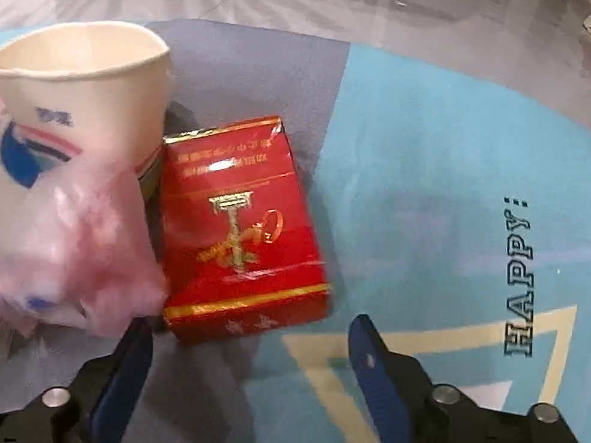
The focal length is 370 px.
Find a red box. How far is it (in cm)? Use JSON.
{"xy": [230, 184], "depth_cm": 14.3}
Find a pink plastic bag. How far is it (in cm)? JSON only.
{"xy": [73, 259], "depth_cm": 10.2}
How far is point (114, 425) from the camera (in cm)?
7.5
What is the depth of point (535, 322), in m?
0.13
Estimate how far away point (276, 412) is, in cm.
11.9
